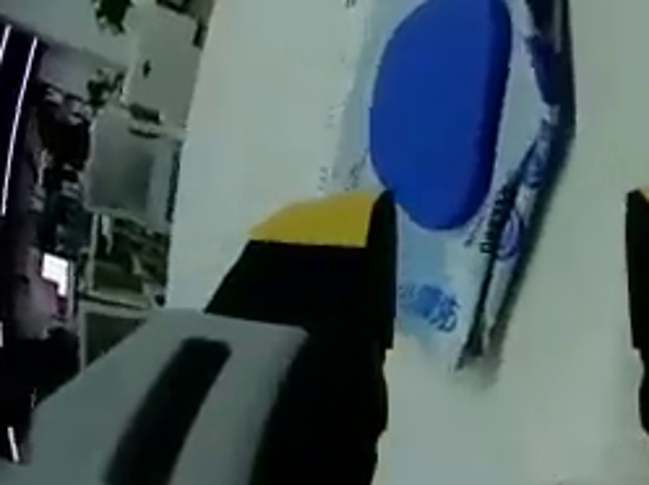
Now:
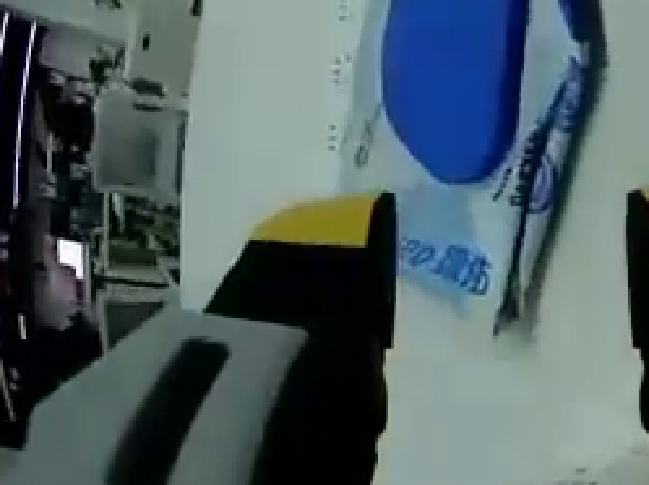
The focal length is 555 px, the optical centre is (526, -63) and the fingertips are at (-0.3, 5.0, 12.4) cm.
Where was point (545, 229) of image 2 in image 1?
[511, 274]
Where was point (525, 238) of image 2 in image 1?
[492, 282]
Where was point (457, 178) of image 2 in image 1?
[434, 225]
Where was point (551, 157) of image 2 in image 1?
[519, 210]
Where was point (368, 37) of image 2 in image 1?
[360, 86]
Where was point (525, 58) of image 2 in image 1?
[502, 116]
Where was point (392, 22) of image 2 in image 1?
[382, 73]
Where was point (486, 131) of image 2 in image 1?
[462, 182]
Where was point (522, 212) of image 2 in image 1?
[490, 258]
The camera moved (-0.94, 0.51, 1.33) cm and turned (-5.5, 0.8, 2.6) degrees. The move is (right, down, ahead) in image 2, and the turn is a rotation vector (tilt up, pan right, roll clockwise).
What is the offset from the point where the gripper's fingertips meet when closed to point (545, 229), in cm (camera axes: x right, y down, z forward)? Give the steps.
In image 1: (511, 274)
Lens distortion: too large to triangulate
Estimated depth ≈ 17.7 cm
Right of the camera ≈ 0.7 cm
Down from the camera ≈ 10.3 cm
Offset = (right, down, depth) - fingertips = (0.7, 10.3, 17.7) - (-0.3, 5.0, 12.4) = (1.0, 5.3, 5.3) cm
Between the fingers? no
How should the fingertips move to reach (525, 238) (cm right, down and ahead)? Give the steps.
In image 1: (492, 282)
Lens distortion: too large to triangulate
Estimated depth ≈ 17.1 cm
Right of the camera ≈ 0.0 cm
Down from the camera ≈ 10.4 cm
Offset = (right, down, depth) - fingertips = (0.0, 10.4, 17.1) - (-0.3, 5.0, 12.4) = (0.3, 5.4, 4.7) cm
Between the fingers? no
